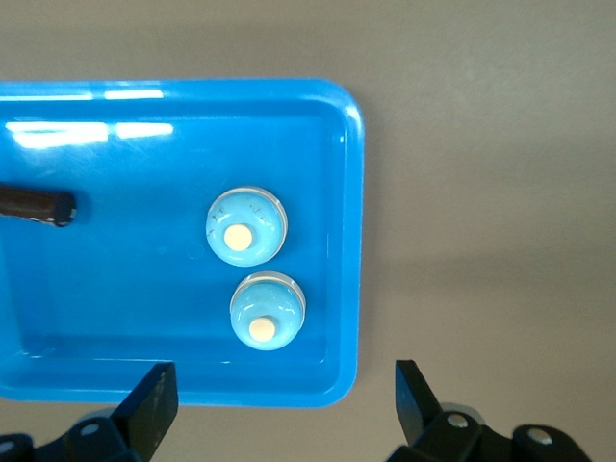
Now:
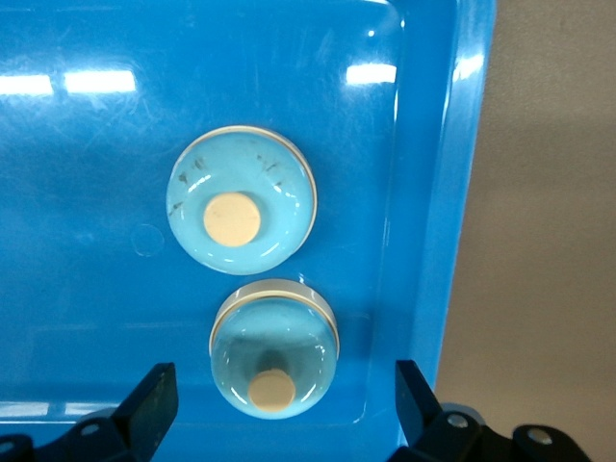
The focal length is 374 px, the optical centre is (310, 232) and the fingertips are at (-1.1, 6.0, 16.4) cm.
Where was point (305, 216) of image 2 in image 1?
[278, 234]
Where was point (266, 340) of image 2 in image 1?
[260, 302]
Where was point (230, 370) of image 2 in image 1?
[240, 319]
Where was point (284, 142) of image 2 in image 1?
[266, 195]
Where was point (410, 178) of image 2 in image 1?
[335, 214]
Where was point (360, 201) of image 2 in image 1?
[312, 224]
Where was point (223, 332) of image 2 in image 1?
[237, 300]
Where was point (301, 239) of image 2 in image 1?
[278, 246]
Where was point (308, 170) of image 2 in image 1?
[280, 209]
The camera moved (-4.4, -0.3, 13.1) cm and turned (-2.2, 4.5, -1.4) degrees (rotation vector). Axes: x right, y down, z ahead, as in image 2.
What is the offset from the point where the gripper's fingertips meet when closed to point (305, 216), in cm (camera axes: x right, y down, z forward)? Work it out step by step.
Match in image 1: (278, 234)
Lens distortion: small
Without the rotation = (278, 234) rotated by (2.2, -4.5, 1.4) degrees = (248, 218)
Parallax in x = 248 - 305 = -57 px
Pixels from centre = 248 - 310 = -62 px
Depth = (focal length * move right - pixels from centre * move ahead) / parallax = (374 * (-4.4) - (-62) * 13.1) / (-57) = (-1645.6 - (-812.2)) / (-57) = -833.4 / (-57) = 14.6 cm
Right of the camera = (x - centre x) * depth / focal length = (305 - 310) * 14.6 / 374 = -0.2 cm
Down from the camera = (y - centre y) * depth / focal length = (216 - 232) * 14.6 / 374 = -0.6 cm
Offset = (right, down, depth) - fingertips = (-0.2, -0.6, 14.6) - (-1.1, 6.0, 16.4) = (0.9, -6.6, -1.8) cm
Is that point where the fingertips would close? no
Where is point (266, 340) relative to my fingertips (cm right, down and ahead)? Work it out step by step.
Match in image 1: (260, 302)
Lens distortion: small
Without the rotation = (260, 302) rotated by (2.2, -4.5, 1.4) degrees = (229, 286)
Parallax in y = 286 - 340 = -54 px
Pixels from centre = 286 - 232 = 54 px
Depth = (focal length * move down - pixels from centre * move ahead) / parallax = (374 * (-0.3) - 54 * 13.1) / (-54) = (-112.2 - 707.4) / (-54) = -819.6 / (-54) = 15.2 cm
Right of the camera = (x - centre x) * depth / focal length = (266 - 310) * 15.2 / 374 = -1.8 cm
Down from the camera = (y - centre y) * depth / focal length = (340 - 232) * 15.2 / 374 = 4.4 cm
Offset = (right, down, depth) - fingertips = (-1.8, 4.4, 15.2) - (-1.1, 6.0, 16.4) = (-0.7, -1.6, -1.2) cm
Is that point where the fingertips would close? maybe
